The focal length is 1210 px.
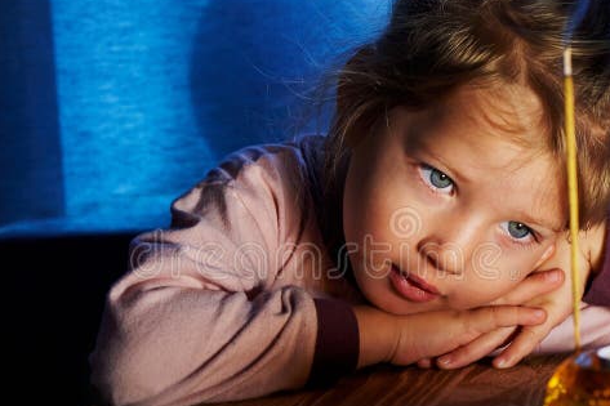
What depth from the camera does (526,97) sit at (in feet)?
3.78

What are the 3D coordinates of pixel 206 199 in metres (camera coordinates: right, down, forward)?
(-0.11, 0.00, 1.31)

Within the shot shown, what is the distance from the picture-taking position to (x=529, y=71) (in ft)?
3.82

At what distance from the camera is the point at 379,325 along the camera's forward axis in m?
1.18

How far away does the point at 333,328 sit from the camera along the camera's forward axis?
113 cm

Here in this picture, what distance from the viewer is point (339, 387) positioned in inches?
43.3

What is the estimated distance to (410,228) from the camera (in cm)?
117

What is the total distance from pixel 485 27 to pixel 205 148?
85 cm

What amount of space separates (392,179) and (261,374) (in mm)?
241

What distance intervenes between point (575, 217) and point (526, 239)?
0.30 m

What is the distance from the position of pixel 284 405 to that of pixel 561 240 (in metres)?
0.45

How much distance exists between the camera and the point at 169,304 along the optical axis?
112 centimetres

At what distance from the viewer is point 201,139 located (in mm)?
1973

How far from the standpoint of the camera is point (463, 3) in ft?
4.01

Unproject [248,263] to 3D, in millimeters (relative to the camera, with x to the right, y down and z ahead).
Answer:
(-60, 65, 1283)

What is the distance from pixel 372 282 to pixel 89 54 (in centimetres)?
91

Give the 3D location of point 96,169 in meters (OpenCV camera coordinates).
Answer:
(-0.34, -0.06, 2.00)

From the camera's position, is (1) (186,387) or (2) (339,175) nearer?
(1) (186,387)

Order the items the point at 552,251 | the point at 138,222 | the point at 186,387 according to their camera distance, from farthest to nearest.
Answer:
1. the point at 138,222
2. the point at 552,251
3. the point at 186,387

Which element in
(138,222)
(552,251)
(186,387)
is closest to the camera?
(186,387)

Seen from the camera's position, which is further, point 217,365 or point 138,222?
point 138,222

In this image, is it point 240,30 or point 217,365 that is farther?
point 240,30

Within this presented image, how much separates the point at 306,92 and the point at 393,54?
195 millimetres
